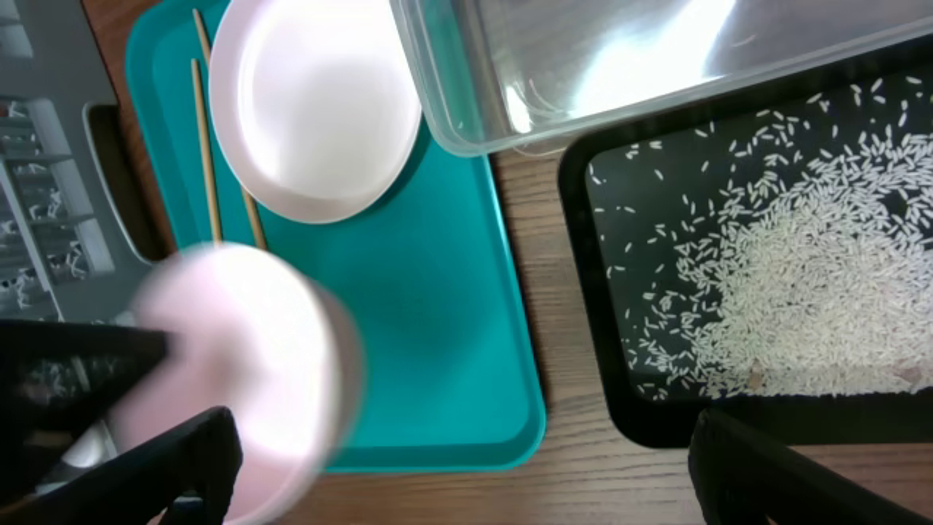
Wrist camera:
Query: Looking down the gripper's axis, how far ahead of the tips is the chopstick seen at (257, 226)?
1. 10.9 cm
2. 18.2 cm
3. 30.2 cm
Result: 3. 30.2 cm
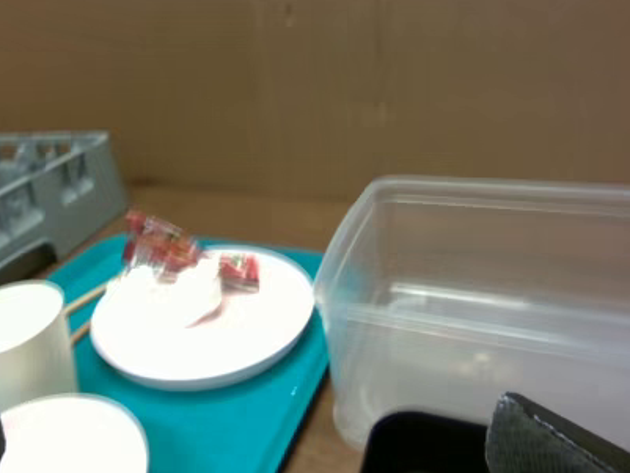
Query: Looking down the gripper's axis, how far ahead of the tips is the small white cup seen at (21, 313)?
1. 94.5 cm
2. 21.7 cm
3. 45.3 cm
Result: 2. 21.7 cm
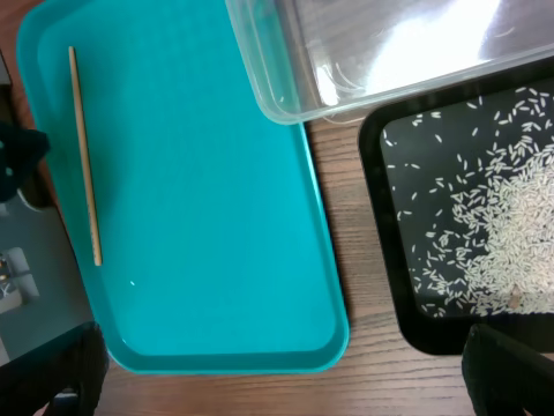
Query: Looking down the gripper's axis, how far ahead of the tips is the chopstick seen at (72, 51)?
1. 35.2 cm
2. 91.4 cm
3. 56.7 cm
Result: 1. 35.2 cm
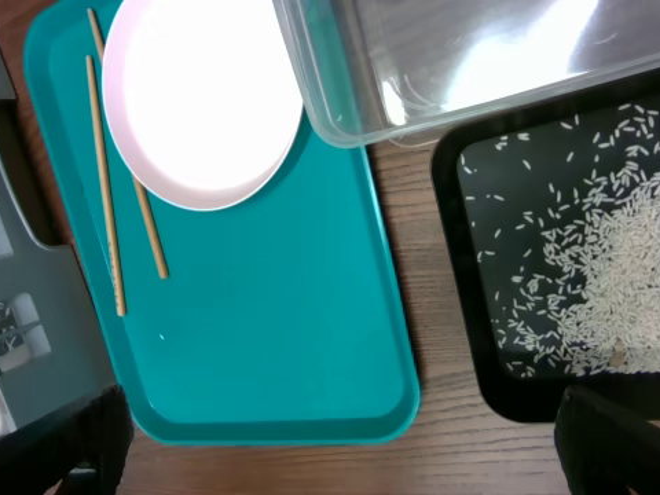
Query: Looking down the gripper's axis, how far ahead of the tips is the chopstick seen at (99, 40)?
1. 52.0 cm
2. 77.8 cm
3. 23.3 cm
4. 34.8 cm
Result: 4. 34.8 cm
